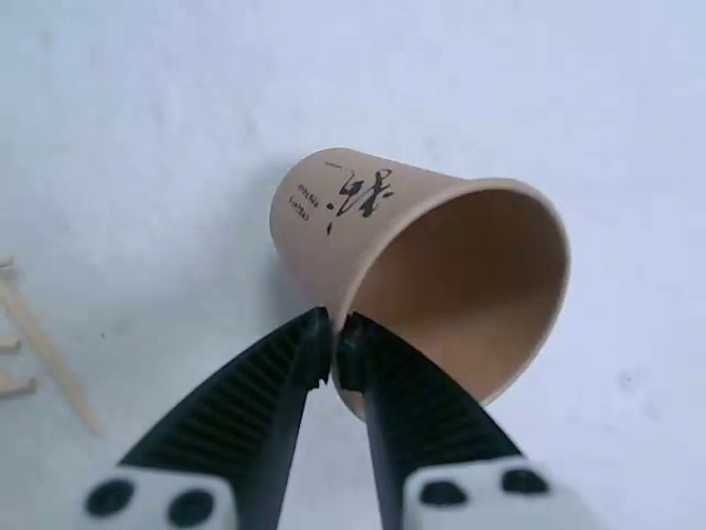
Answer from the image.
(1) the depth at the tipped paper cup seen at <441, 266>? No need to be exact.
Solution: 191 mm
(2) So is the spot at <151, 56> further from the camera than 500 mm, would you say? Return a boolean.
Solution: False
(3) For this image, determine the depth of the spot at <186, 200>. No need to be exact.
Solution: 220 mm
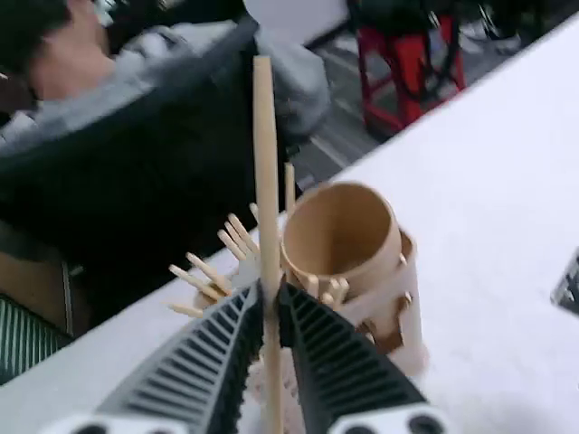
(4) the depth at the spot at <424, 368>? No need to be exact.
Solution: 355 mm
(5) So is the spot at <392, 303> further from the camera than 600 mm, would you say? Return a boolean.
Solution: False
(6) For this image, determine the depth of the basket seen at <398, 316>. No need to be exact.
Solution: 289 mm
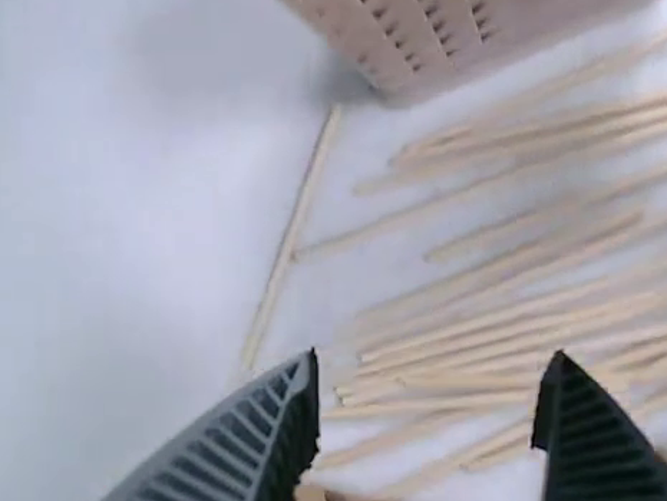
(7) the depth at the spot at <33, 309>? No need to be exact.
Solution: 386 mm
(8) So is the scattered chopsticks seen at <583, 253> further from the camera than 400 mm, would you say? Return a boolean.
Solution: False
(9) For this image, determine the depth of the spot at <350, 394>. No need to be exact.
Solution: 314 mm
